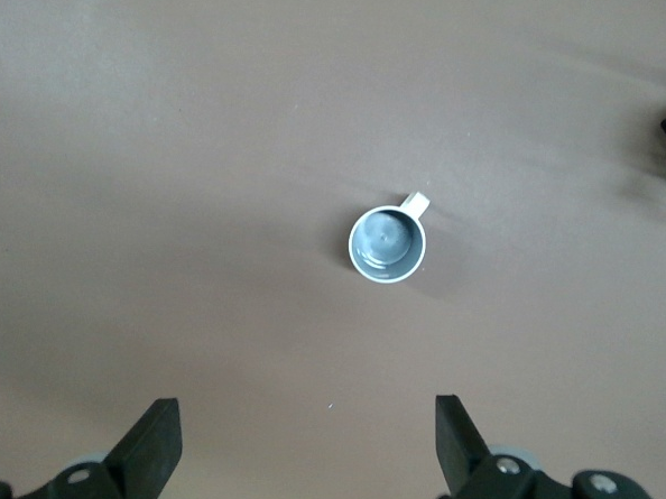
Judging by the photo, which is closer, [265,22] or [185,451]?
[265,22]

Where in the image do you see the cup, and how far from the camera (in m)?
[387, 246], 0.553 m

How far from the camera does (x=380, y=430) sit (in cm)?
59.4

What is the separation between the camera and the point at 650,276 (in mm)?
542

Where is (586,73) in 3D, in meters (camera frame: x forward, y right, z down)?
(0.521, 0.311, -0.216)

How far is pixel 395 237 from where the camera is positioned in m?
0.550

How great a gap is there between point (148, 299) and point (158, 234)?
0.092 meters

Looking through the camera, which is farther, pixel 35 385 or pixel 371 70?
pixel 35 385

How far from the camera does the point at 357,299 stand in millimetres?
576

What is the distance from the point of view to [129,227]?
589mm

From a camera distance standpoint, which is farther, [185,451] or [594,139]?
[185,451]

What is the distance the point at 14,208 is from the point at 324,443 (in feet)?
1.769

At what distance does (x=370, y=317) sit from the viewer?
57.7cm

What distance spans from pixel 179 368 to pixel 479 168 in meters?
0.484

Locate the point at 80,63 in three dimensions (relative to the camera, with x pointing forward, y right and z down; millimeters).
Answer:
(568, -333, -246)

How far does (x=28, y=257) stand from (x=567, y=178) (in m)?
0.730

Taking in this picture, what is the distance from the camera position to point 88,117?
0.576m

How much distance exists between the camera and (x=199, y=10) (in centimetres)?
54.9
